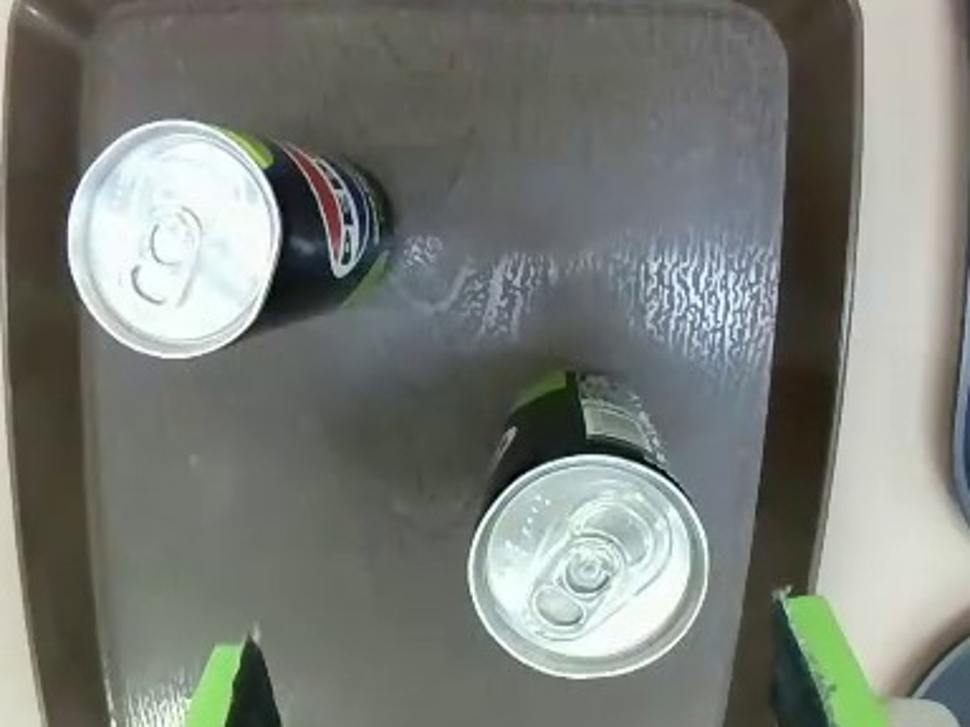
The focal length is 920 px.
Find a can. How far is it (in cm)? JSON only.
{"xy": [210, 233], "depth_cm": 19.0}
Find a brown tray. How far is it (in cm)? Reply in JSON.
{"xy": [610, 137], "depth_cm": 28.8}
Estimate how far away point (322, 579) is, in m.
0.329
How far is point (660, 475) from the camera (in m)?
0.187
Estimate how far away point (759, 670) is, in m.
0.309
